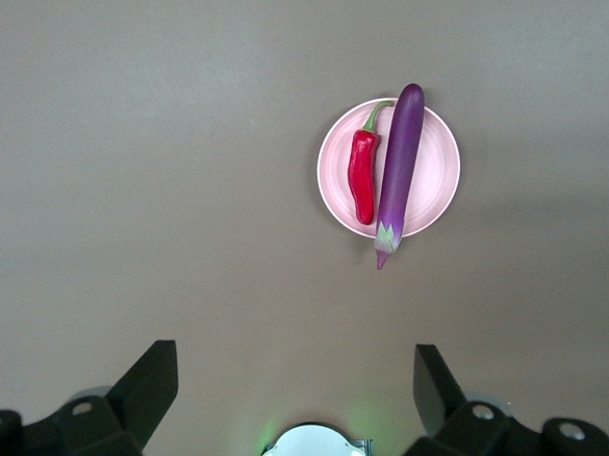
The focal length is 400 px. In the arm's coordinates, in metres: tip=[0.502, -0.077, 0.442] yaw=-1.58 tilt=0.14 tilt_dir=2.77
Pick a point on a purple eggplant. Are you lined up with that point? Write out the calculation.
Purple eggplant: pixel (409, 109)
Spot straight below the gripper: (329, 194)
Offset right in the picture ≈ 0.105 m
Offset up in the picture ≈ 0.114 m
Picture right, in the arm's axes = (cos(yaw), sin(yaw)) = (cos(-1.58), sin(-1.58)) = (-0.009, -1.000)
Picture up, in the arm's axes = (-sin(yaw), cos(yaw)) = (1.000, -0.009)
Move = offset right · picture right + offset up · picture up = 0.105 · (-0.009, -1.000) + 0.114 · (1.000, -0.009) = (0.113, -0.106) m
Goal = tip + move = (0.502, -0.077) + (0.113, -0.106) = (0.615, -0.183) m
Distance to move = √(0.113² + (-0.106)²) = 0.155 m
Lined up (within 0.02 m)? 0.155 ≥ 0.02, so no
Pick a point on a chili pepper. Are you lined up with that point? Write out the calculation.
Chili pepper: pixel (365, 138)
Spot straight below the gripper: (329, 194)
Offset right in the picture ≈ 0.051 m
Offset up in the picture ≈ 0.078 m
Picture right, in the arm's axes = (cos(yaw), sin(yaw)) = (cos(-1.58), sin(-1.58)) = (-0.009, -1.000)
Picture up, in the arm's axes = (-sin(yaw), cos(yaw)) = (1.000, -0.009)
Move = offset right · picture right + offset up · picture up = 0.051 · (-0.009, -1.000) + 0.078 · (1.000, -0.009) = (0.078, -0.052) m
Goal = tip + move = (0.502, -0.077) + (0.078, -0.052) = (0.580, -0.129) m
Distance to move = √(0.078² + (-0.052)²) = 0.094 m
Lined up (within 0.02 m)? 0.094 ≥ 0.02, so no
